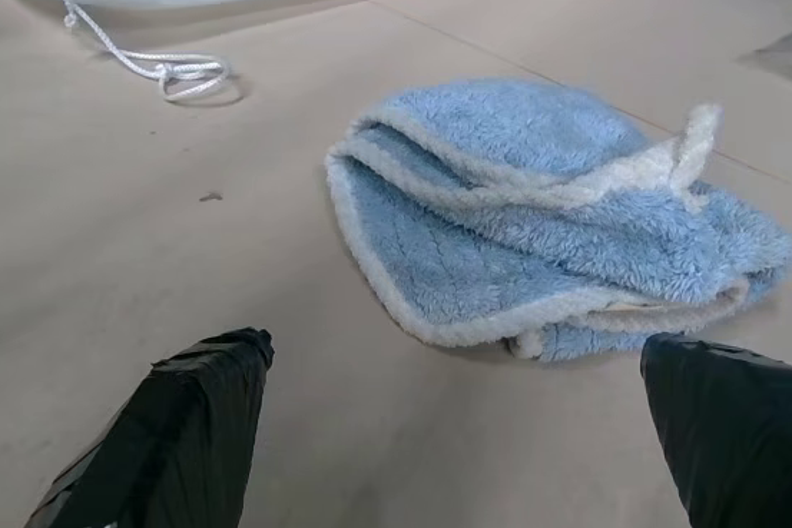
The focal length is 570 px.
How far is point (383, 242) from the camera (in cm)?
19.3
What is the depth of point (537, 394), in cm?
16.1
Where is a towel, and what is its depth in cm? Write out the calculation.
Position in the image: (510, 209)
Edges: (331, 192), (790, 256)
Size in pixels = sqrt((790 - 331)^2 + (256 - 192)^2) = 463 px
Actual size: about 15.9 cm
Distance = focal length * actual size / size in pixels = 570 * 15.9 / 463 = 19.6 cm
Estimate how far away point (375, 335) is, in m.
0.171
